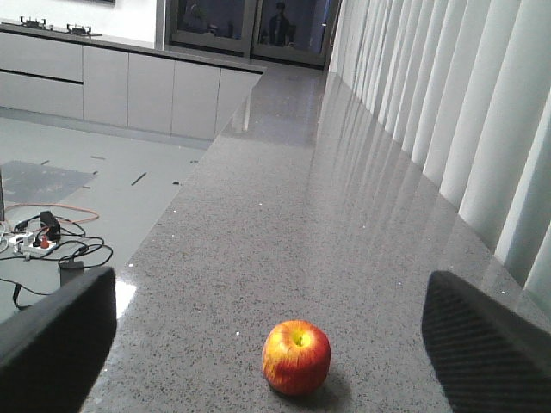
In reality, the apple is 0.069 m wide.
